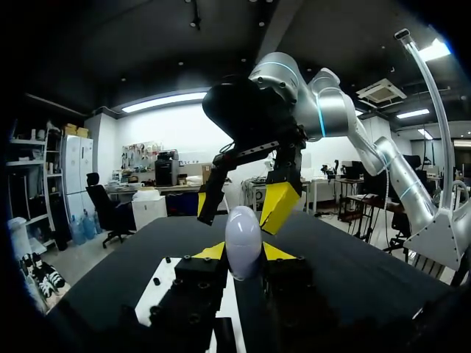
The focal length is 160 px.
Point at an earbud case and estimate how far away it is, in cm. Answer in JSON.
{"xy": [243, 237], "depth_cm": 9.6}
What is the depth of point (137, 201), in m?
1.769
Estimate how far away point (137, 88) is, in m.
2.306
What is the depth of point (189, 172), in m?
2.882
